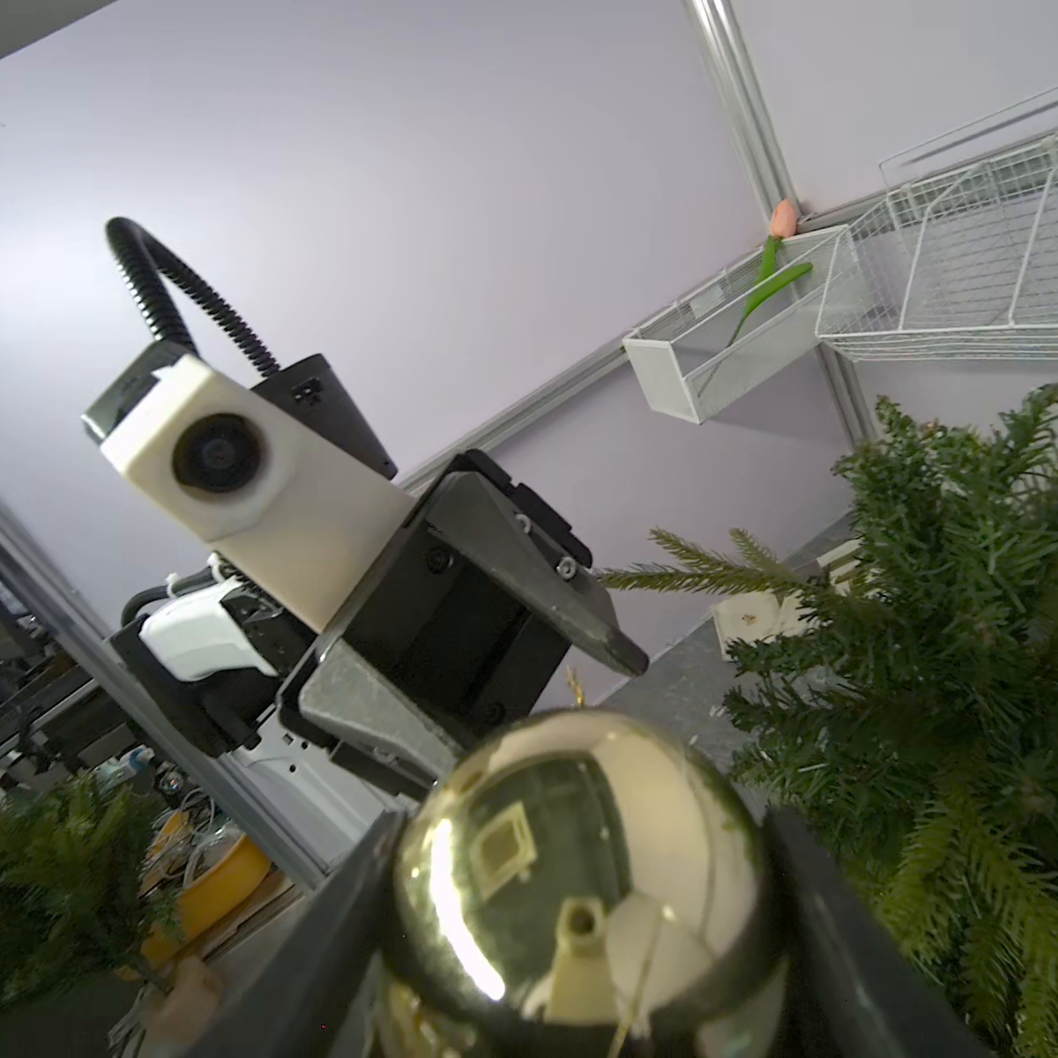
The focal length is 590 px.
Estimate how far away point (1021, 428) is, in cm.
21.7
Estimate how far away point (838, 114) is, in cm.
67.2
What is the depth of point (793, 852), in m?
0.075
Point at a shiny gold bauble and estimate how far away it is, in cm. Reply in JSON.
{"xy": [582, 887], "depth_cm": 6.6}
